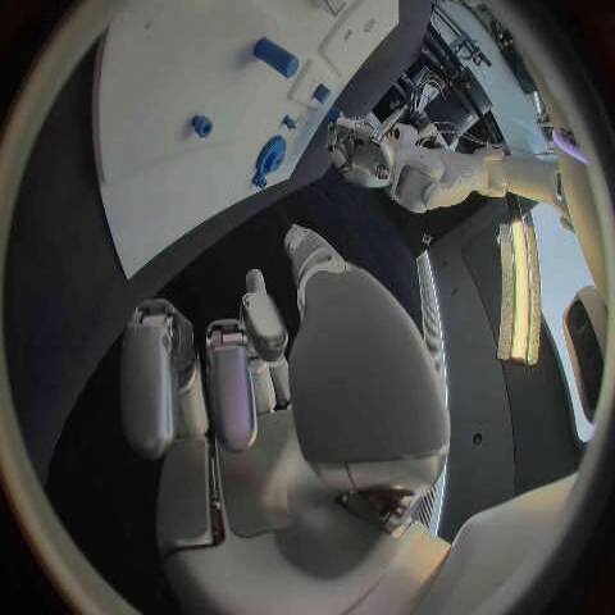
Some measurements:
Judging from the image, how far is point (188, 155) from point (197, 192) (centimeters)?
Approximately 5.3 centimeters
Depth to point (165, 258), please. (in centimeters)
Approximately 20.9 centimeters
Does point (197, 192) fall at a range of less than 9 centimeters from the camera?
No
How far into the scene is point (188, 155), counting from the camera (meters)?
Approximately 0.118 meters
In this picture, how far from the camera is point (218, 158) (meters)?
Approximately 0.157 meters
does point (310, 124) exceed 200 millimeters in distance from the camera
Yes
